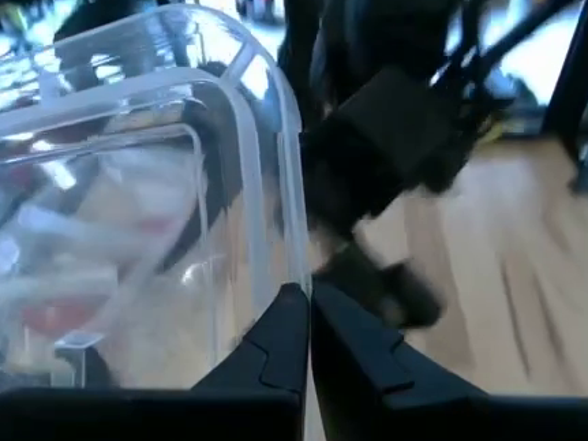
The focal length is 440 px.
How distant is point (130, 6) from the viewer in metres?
2.064

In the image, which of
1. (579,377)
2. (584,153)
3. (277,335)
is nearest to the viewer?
(277,335)

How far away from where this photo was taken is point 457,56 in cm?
24.2

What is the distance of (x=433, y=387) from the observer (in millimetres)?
60

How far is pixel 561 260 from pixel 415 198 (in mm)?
182

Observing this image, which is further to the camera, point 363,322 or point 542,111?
point 542,111

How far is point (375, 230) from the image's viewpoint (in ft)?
1.906

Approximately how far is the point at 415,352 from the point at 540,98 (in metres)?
0.749

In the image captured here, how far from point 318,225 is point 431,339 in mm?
275

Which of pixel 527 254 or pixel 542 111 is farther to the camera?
pixel 542 111

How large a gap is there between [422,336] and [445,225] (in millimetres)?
166

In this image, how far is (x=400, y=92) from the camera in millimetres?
218

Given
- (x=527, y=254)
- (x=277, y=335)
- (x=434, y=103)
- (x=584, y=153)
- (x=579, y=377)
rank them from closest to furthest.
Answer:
(x=277, y=335), (x=434, y=103), (x=579, y=377), (x=527, y=254), (x=584, y=153)

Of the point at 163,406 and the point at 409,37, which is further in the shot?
the point at 409,37

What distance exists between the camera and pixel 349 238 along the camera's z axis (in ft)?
0.842

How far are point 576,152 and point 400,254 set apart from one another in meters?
0.312

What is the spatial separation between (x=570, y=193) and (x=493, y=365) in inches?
11.07

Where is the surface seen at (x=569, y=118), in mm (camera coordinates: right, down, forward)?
(377, -140, 640)

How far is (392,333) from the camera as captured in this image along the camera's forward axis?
0.077m

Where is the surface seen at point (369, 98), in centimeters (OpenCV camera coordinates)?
(3.5, -5.8, 21.7)

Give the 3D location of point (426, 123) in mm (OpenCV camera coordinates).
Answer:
(62, -46, 217)

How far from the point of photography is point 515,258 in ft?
1.733

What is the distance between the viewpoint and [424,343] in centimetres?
46.3
